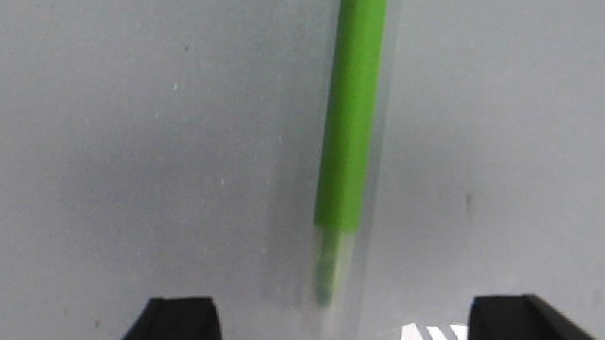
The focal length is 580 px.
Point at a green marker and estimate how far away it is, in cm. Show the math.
Location: (353, 88)
Edges: (327, 114), (372, 119)
Apparent size = √((372 − 327)² + (119 − 114)²) = 45 px
Actual size ≈ 1.6 cm
Depth = focal length × actual size ÷ apparent size = 580 × 1.6 ÷ 45 = 20.6 cm
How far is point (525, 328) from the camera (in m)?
0.099
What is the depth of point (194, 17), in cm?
21.1
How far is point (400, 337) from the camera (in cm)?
20.8
